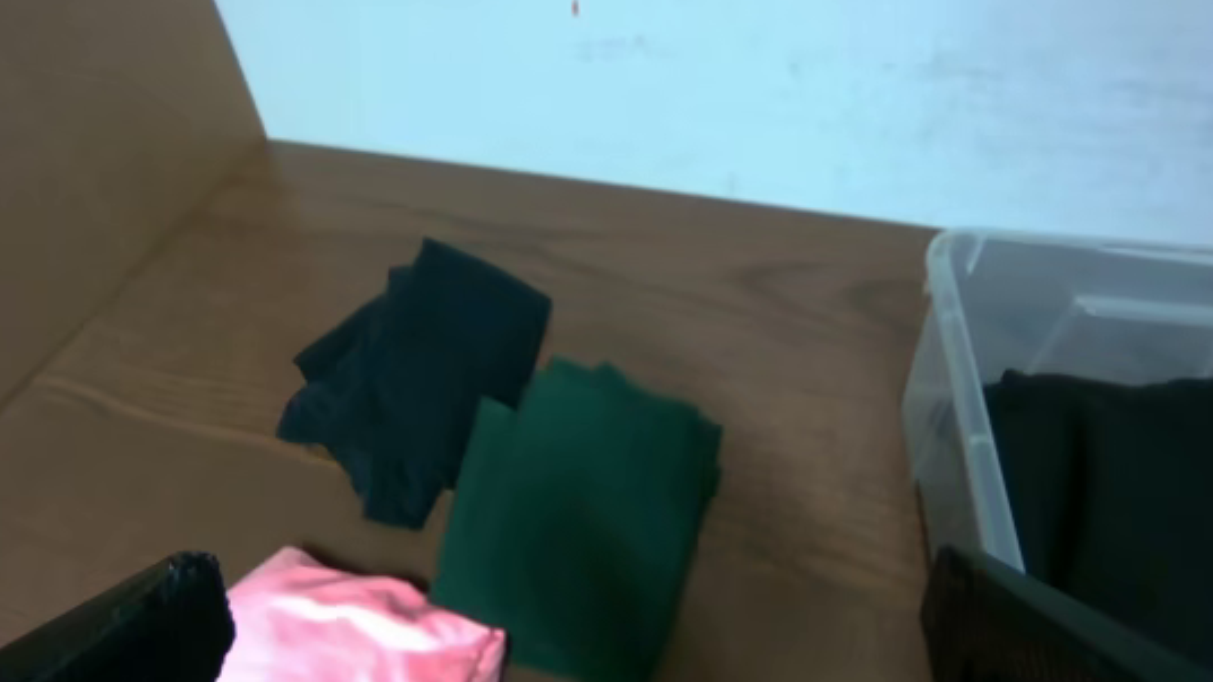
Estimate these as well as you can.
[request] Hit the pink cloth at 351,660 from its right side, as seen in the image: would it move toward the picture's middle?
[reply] no
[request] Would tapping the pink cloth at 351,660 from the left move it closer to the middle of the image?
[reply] yes
